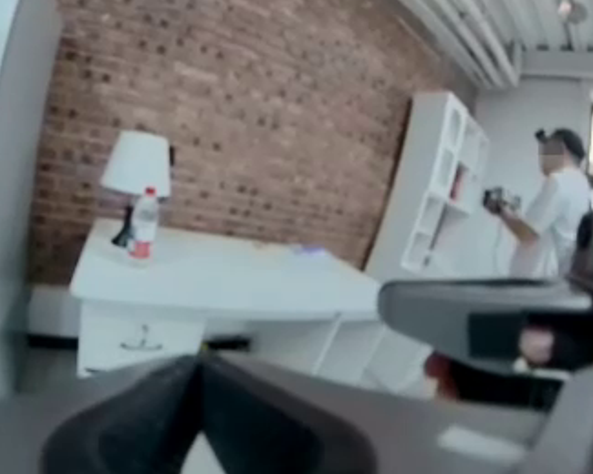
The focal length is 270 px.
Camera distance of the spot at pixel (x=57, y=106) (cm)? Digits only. 69.6
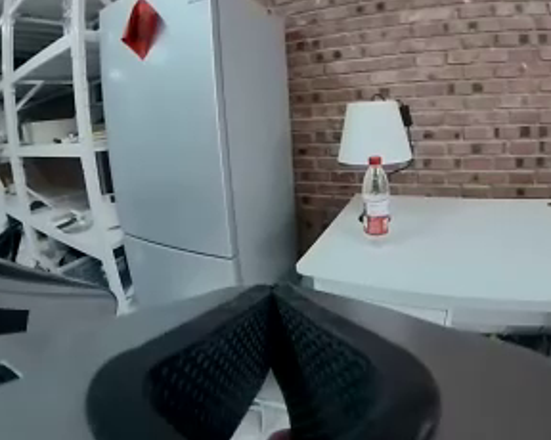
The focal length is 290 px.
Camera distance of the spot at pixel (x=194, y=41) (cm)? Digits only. 63.3
